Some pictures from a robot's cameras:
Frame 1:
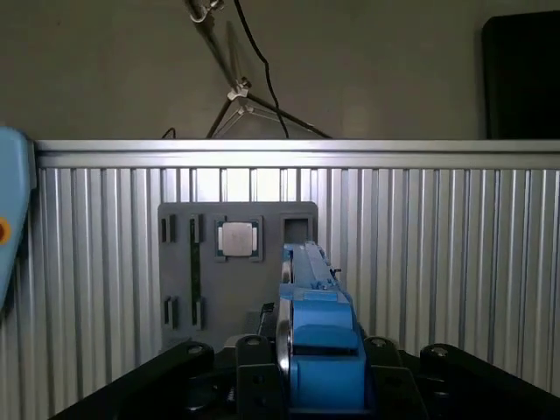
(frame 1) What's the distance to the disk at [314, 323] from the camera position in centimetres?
11.6 cm

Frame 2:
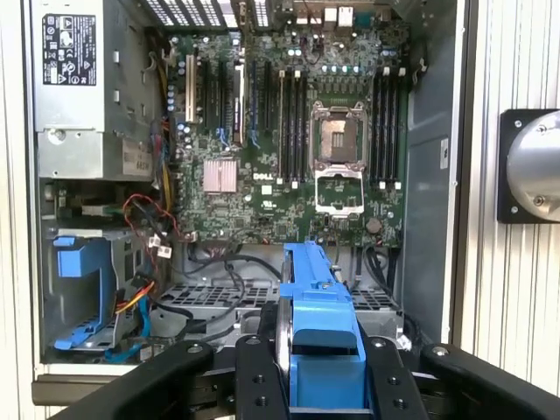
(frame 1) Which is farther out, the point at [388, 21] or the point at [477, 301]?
The point at [388, 21]

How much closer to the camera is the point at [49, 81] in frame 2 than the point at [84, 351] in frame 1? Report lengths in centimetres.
13.7 cm

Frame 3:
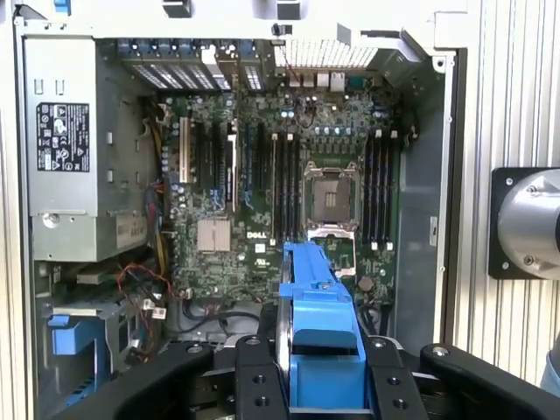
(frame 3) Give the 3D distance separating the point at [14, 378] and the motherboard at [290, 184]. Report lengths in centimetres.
37.1 cm

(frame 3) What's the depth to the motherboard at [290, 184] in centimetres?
47.0 cm

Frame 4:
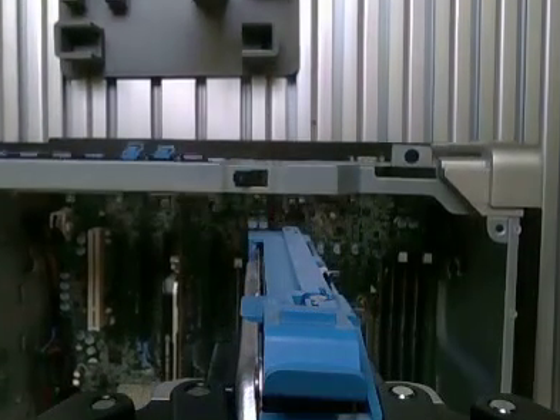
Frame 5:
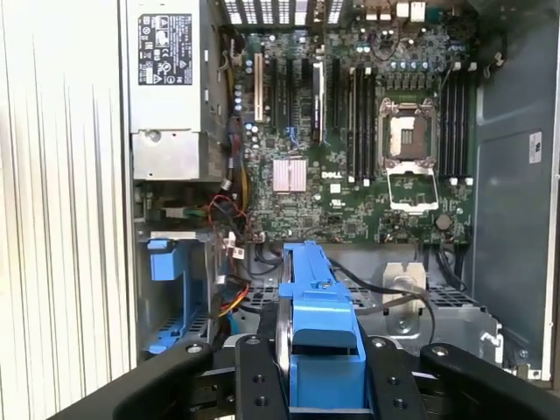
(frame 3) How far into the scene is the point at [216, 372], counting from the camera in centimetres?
10.4 cm

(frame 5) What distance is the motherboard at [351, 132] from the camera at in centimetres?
46.2 cm

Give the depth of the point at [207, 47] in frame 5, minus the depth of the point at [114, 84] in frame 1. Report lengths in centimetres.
-93.1 cm

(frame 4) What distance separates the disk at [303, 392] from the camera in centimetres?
11.0 cm

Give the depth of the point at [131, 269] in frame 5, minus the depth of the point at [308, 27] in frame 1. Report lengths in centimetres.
-91.9 cm

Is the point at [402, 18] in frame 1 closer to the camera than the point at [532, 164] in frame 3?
Nope

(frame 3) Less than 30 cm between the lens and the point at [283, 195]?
Nope

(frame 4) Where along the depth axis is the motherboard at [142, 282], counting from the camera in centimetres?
47.9 cm

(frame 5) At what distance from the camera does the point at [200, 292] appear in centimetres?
41.0 cm

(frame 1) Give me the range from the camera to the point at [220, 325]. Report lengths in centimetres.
45.3 cm

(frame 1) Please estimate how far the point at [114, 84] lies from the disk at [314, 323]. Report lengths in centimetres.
141.7 cm

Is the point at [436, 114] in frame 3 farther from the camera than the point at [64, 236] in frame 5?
Nope

